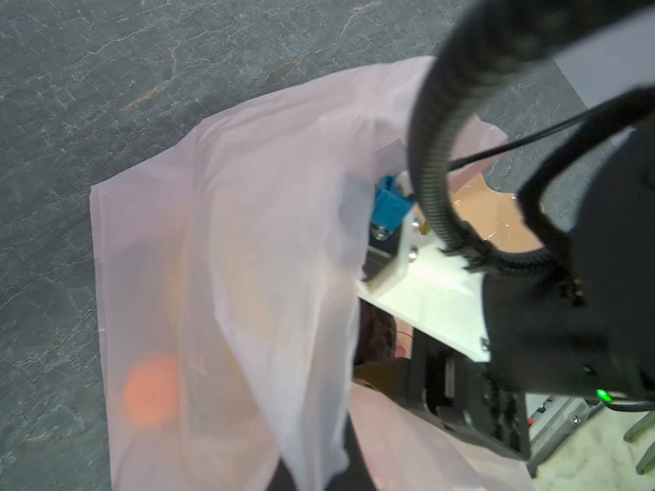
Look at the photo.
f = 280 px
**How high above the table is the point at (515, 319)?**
23.0 cm

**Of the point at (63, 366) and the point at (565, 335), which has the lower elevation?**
the point at (63, 366)

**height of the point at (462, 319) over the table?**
21.6 cm

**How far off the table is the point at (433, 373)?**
20.4 cm

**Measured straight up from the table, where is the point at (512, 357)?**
22.4 cm

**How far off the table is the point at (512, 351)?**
22.5 cm

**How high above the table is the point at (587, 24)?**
31.6 cm

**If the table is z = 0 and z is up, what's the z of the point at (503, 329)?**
22.5 cm

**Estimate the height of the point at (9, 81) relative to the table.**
0.0 cm

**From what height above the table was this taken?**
33.7 cm

